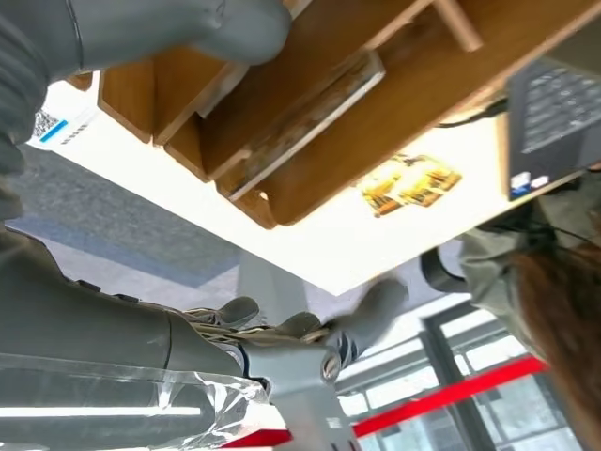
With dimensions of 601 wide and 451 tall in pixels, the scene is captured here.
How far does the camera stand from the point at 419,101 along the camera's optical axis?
5.54 inches

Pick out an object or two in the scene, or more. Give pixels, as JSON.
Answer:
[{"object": "flat card", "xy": [303, 117]}]

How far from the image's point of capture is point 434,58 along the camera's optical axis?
0.461ft

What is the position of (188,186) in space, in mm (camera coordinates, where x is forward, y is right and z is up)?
(339, -94, 33)

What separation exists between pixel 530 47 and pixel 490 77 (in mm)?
13

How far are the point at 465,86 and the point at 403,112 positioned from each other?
22 mm

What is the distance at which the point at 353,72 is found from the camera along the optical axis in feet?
0.438

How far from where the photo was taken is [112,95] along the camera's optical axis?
0.478 feet

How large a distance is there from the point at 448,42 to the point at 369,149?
4.4 centimetres

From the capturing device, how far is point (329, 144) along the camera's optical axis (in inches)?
6.38

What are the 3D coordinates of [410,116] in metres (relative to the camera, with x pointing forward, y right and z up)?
(0.142, 0.038, 0.038)

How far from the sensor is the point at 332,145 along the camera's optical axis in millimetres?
161

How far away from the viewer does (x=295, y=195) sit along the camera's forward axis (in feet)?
0.548

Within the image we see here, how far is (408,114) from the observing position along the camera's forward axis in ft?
0.467

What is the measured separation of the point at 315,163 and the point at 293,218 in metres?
0.024
